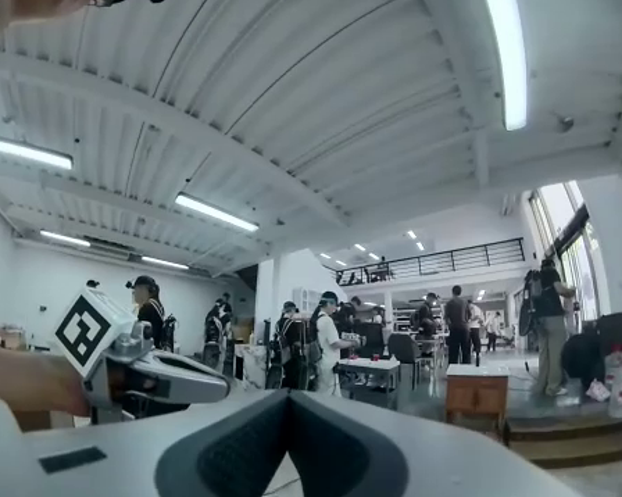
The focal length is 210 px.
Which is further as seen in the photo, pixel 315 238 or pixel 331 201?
pixel 315 238

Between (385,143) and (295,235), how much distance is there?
2.387 meters

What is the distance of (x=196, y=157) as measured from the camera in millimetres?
2039

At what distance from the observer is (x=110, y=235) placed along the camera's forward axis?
329.5 centimetres

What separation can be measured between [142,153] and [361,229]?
3.056 metres

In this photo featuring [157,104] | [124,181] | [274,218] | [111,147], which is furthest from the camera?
[274,218]

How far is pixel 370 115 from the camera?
1703mm

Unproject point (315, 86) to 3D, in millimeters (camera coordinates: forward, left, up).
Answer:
(1450, -67, 1265)

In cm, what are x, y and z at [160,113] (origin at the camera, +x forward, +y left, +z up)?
(135.5, 121.4, 120.0)

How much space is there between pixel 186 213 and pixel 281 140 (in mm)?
2172

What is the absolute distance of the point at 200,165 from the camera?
2.175 meters

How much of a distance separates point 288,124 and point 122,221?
3.676 metres

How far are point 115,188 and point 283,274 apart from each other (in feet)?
10.857

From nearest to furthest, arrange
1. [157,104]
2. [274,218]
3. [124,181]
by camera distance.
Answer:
[157,104]
[124,181]
[274,218]

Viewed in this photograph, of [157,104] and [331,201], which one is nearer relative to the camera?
[157,104]

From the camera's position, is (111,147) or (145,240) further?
(145,240)

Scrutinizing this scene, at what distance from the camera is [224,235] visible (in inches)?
147.61

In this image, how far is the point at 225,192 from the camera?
2.707 metres

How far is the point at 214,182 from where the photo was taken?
2.488 metres

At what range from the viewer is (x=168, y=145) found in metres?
1.799

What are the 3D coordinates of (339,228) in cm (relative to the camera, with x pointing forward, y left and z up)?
(338.8, -46.1, 32.9)

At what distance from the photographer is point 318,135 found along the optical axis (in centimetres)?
192.0

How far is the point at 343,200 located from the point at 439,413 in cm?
302.6
